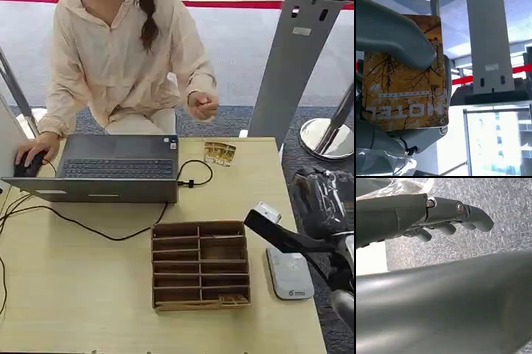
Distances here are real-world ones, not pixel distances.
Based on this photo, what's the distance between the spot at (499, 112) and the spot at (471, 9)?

8.8 ft.

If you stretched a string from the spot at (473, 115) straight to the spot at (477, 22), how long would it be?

9.2 ft.

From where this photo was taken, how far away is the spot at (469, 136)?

12.0 ft.

